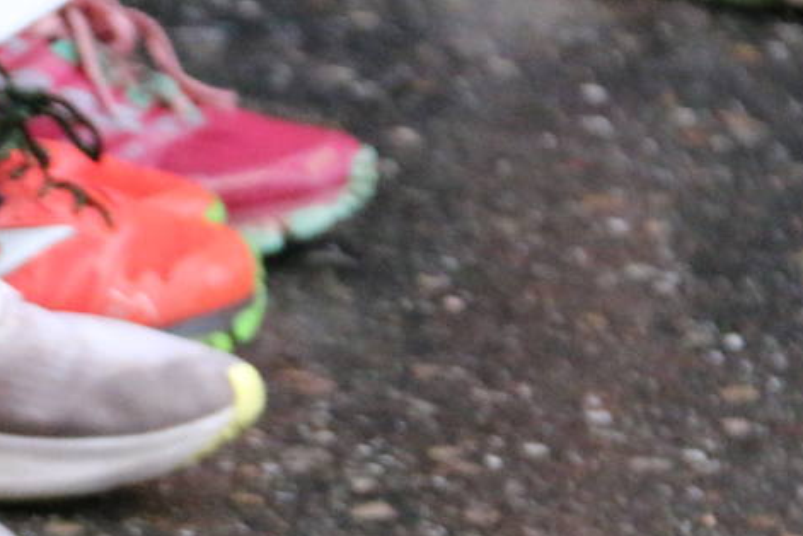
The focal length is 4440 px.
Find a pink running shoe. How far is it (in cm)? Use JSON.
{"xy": [193, 120], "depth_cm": 235.2}
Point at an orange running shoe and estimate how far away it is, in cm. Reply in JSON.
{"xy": [80, 222], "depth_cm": 214.4}
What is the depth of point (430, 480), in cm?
209.1
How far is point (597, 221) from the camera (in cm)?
244.0
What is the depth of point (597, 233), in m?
2.422
